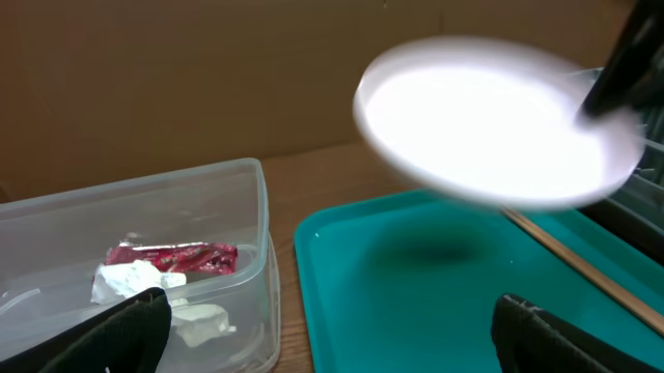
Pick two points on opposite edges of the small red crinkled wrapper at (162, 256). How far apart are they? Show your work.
Real size ≈ 11.7 cm
Opposite edges: (108, 254), (236, 259)
Apparent size = √((236 − 108)² + (259 − 254)²) = 128 px
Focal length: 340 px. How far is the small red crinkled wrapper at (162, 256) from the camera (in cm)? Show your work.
Depth = focal length × real size / apparent size = 340 × 11.7 / 128 = 31.1 cm
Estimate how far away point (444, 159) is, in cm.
23.6
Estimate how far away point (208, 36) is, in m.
0.500
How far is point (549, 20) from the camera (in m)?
0.591
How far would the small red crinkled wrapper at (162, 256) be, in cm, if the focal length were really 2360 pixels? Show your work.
Depth = focal length × real size / apparent size = 2360 × 11.7 / 128 = 215.7 cm
